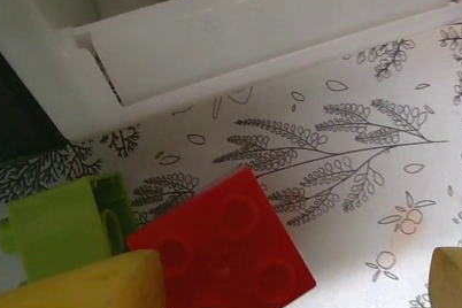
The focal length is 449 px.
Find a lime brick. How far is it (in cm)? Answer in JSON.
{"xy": [61, 225], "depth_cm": 10.3}
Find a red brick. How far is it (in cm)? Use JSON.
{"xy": [222, 260], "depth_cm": 9.8}
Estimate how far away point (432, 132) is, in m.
0.149
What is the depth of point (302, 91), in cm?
14.5
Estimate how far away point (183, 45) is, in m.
0.099
